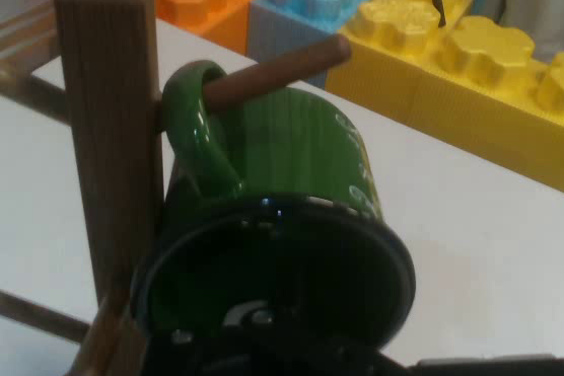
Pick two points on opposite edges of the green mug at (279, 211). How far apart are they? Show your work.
Physical size ≈ 7.2 cm
Opposite edges: (167, 195), (389, 228)
Size in pixels = √((389 - 167)² + (228 - 195)²) = 224 px
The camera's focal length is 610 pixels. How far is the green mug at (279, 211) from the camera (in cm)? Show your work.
Depth = focal length × physical size / size in pixels = 610 × 7.2 / 224 = 19.6 cm
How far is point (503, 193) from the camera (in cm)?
59.5
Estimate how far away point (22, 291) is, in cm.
43.6
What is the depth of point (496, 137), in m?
0.93
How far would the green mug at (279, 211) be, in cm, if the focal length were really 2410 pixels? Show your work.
Depth = focal length × physical size / size in pixels = 2410 × 7.2 / 224 = 77.5 cm
